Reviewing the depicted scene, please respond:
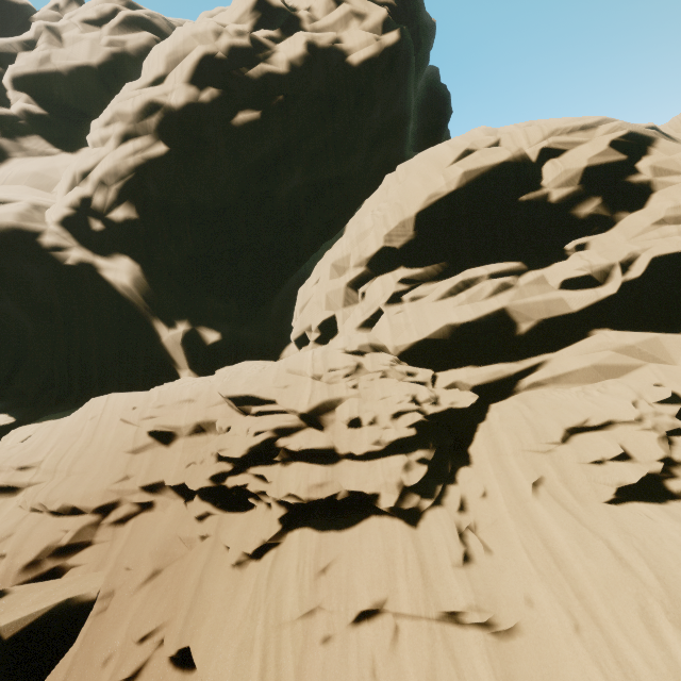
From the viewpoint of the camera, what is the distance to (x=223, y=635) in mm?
7117

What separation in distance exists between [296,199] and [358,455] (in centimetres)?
2404

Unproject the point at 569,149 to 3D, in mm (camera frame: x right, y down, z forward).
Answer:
(9691, -8072, 14391)

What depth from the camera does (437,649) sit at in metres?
6.47

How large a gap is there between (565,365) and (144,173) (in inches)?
1087

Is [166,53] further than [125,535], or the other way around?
[166,53]

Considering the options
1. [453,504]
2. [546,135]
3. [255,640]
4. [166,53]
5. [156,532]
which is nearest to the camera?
[255,640]

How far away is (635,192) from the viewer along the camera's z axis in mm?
13672

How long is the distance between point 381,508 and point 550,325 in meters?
9.31

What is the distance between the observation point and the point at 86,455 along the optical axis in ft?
42.9

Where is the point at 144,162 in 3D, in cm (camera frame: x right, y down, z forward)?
(-1359, -1233, 2356)

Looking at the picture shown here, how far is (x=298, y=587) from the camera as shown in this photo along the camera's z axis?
7.56m

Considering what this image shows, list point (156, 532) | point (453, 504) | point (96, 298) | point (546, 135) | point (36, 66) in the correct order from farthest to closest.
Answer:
1. point (36, 66)
2. point (96, 298)
3. point (546, 135)
4. point (156, 532)
5. point (453, 504)

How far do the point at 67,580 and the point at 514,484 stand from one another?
1000 cm

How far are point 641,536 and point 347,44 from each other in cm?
3506

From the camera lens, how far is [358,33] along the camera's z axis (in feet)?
90.4

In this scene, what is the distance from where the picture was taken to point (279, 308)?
80.9ft

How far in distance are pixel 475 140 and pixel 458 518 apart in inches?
620

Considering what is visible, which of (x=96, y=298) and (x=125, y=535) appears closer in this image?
(x=125, y=535)

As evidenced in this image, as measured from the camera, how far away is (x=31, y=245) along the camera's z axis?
70.6 ft

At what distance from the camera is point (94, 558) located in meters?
10.4

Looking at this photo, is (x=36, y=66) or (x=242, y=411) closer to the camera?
(x=242, y=411)

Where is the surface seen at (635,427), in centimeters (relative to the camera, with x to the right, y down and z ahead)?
(815, 239, 940)
